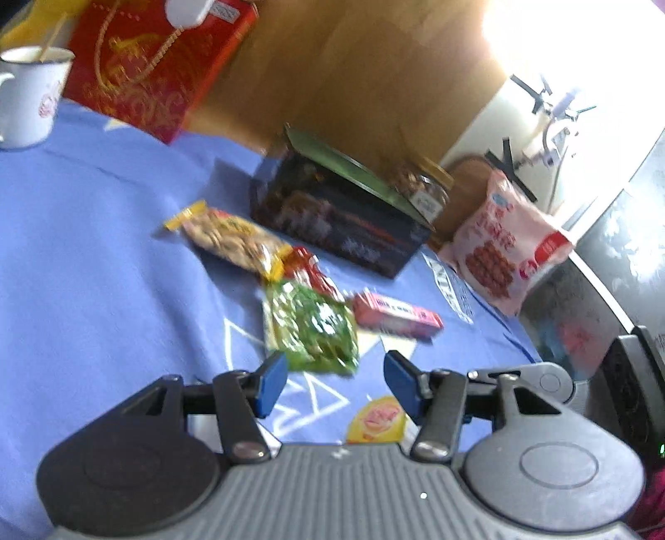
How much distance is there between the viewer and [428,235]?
363 millimetres

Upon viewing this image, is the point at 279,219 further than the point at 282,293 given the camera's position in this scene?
Yes

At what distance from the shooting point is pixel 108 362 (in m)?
0.119

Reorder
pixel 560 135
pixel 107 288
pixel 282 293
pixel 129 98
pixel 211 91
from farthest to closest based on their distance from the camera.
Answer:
pixel 560 135
pixel 211 91
pixel 129 98
pixel 282 293
pixel 107 288

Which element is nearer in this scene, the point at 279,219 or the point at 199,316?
the point at 199,316

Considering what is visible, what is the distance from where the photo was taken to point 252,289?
22.4cm

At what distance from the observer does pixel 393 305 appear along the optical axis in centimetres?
29.4

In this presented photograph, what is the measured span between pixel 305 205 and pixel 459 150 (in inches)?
15.51

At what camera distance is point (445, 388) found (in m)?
0.086

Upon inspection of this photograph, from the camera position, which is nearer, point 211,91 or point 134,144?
point 134,144

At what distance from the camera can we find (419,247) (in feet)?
1.220

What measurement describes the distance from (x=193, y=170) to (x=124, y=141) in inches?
3.48

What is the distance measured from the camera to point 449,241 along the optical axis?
0.636 meters

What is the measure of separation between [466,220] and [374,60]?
371 millimetres

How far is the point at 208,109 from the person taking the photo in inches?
15.16

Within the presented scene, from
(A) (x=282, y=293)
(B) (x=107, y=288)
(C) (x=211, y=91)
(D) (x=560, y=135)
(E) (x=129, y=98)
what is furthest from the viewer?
(D) (x=560, y=135)

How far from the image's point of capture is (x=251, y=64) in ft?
1.170

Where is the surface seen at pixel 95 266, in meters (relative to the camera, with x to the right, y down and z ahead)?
(-0.148, -0.012, 0.145)

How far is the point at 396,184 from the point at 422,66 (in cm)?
21.2

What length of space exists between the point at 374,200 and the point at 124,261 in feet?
0.782

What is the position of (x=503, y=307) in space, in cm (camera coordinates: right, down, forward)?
(34.5, 4.6, 59.3)

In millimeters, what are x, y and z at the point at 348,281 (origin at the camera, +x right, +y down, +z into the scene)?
(8, -4, 321)

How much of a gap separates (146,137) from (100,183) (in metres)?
0.118
